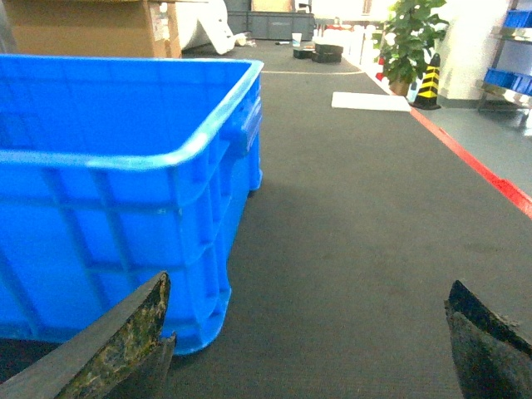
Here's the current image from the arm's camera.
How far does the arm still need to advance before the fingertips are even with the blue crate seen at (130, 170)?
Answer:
3.2 in
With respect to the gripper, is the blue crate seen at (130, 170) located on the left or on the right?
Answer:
Left
